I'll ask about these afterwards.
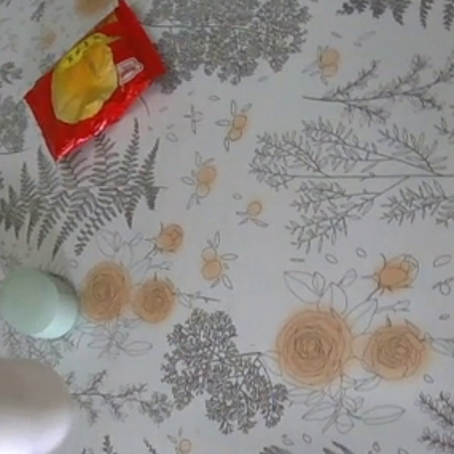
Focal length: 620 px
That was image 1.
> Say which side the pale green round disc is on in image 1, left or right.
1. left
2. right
1
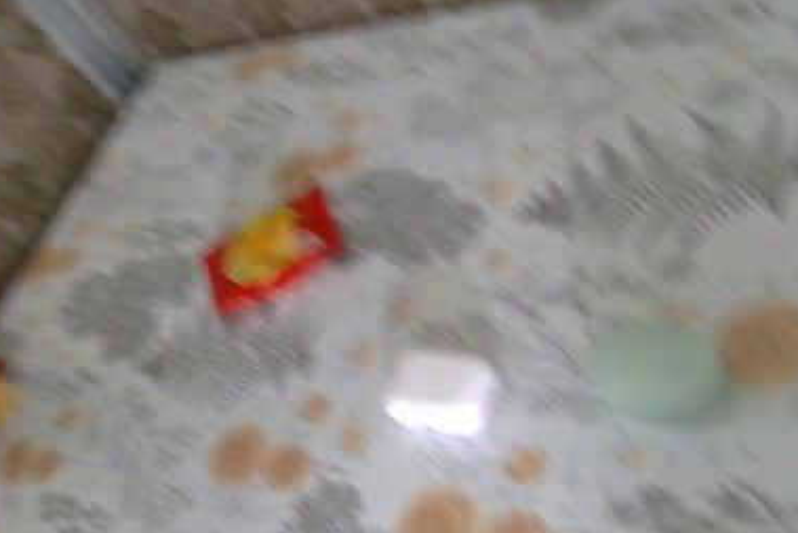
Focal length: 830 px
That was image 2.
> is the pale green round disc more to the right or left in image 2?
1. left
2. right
2
